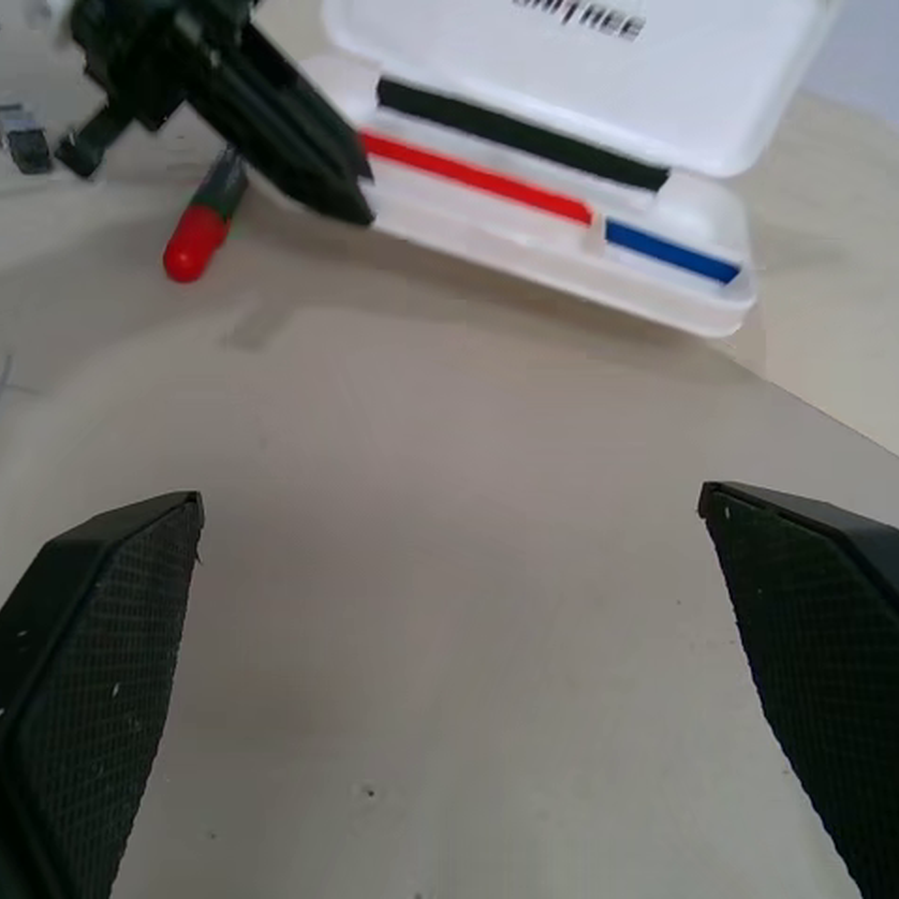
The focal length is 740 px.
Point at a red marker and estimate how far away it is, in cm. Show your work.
Pixel: (205, 225)
Edge pixels: (188, 205), (230, 229)
Apparent span = sqrt((230 - 188)**2 + (229 - 205)**2) = 48 px
True span ~ 1.9 cm
Depth = focal length * true span / apparent span = 740 * 1.9 / 48 = 29.3 cm
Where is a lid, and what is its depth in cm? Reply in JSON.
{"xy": [665, 83], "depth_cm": 31.8}
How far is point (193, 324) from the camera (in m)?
0.277
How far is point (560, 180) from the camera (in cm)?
35.8
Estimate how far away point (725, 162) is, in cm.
32.5
